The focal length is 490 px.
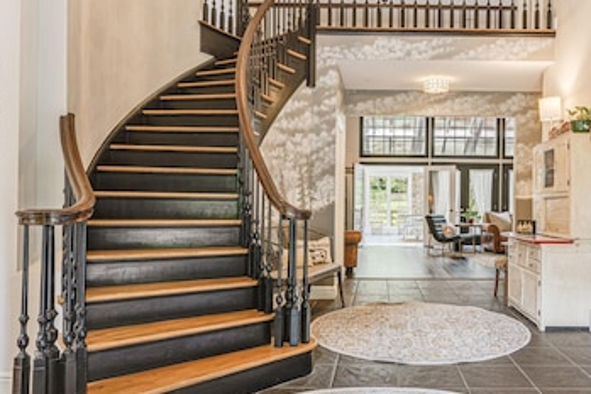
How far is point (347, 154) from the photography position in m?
13.0

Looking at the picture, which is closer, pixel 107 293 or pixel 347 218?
pixel 107 293

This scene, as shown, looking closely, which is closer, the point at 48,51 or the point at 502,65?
the point at 48,51

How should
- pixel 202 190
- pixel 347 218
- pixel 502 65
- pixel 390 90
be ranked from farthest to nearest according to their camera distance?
pixel 347 218
pixel 390 90
pixel 502 65
pixel 202 190

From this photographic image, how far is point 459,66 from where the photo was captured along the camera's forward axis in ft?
18.5

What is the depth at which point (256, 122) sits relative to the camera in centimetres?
475

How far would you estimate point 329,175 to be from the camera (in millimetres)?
5863

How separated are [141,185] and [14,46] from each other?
136cm

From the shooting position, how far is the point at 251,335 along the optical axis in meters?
3.11

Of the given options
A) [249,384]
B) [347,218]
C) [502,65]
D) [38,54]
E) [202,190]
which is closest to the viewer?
[249,384]

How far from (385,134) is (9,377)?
11947mm

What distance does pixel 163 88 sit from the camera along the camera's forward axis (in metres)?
5.18

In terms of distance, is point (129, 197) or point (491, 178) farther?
point (491, 178)

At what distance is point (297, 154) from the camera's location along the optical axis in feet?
19.3

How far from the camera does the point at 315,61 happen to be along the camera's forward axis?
587 cm

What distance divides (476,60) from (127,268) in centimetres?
429

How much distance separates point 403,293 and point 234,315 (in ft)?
10.8

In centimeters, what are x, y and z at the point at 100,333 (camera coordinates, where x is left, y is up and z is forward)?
(102, -75, 287)

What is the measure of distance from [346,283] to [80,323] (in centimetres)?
471

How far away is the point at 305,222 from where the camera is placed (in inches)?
125

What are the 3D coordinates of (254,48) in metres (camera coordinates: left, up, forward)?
(0.34, 1.40, 4.77)

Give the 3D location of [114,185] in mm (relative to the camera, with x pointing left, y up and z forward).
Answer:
(1379, 87, 4194)

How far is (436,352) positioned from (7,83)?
319 cm
